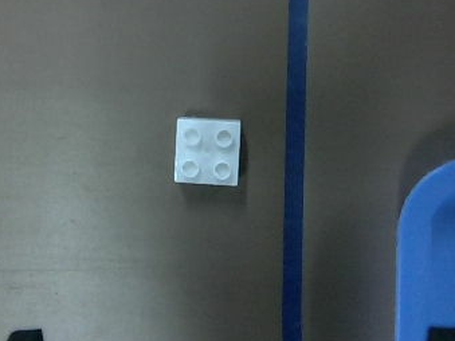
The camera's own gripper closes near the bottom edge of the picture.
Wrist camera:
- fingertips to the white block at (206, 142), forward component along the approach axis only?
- About 0.162 m.
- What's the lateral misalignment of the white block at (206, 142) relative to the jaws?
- Left by 0.006 m.
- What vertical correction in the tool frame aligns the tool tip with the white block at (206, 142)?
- Up by 0.024 m.
